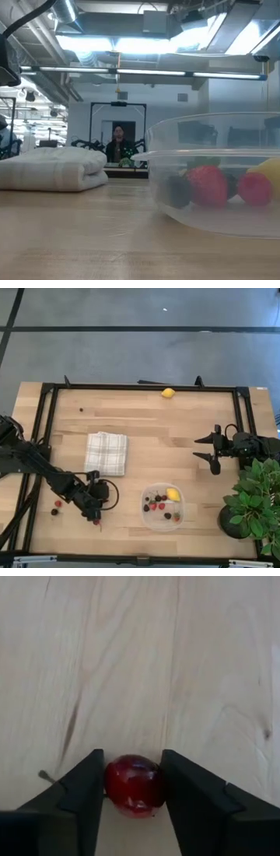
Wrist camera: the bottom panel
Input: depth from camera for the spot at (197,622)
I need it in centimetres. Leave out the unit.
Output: 12.2
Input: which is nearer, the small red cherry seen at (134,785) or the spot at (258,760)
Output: small red cherry seen at (134,785)
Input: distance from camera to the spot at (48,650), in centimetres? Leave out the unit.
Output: 10.9
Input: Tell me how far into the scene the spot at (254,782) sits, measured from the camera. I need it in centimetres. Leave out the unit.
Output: 11.2
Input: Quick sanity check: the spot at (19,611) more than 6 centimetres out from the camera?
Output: yes
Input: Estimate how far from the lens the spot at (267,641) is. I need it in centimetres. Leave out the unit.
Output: 12.6
